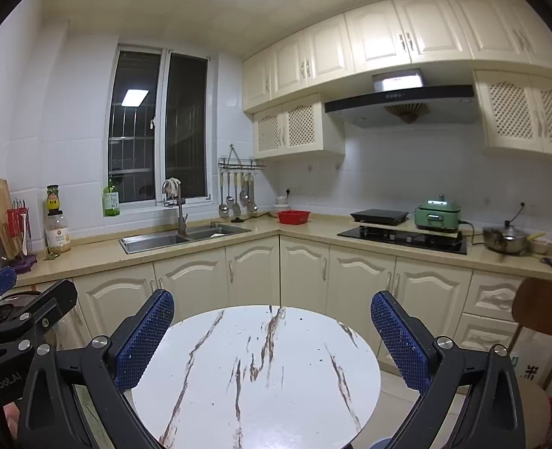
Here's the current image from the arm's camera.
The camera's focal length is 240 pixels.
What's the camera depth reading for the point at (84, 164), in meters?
1.178 m
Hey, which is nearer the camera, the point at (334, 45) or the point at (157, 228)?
the point at (334, 45)
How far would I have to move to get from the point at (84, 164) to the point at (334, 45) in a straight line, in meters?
1.858 m
